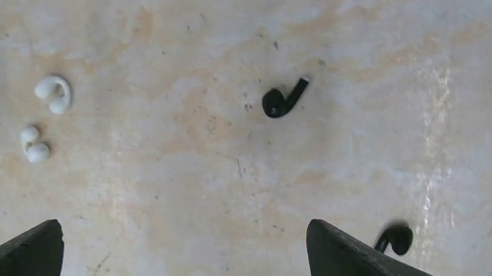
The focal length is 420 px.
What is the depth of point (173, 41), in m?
0.273
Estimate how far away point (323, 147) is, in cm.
25.9
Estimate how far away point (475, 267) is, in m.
0.247
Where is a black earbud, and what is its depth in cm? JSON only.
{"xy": [398, 234], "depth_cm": 25.1}
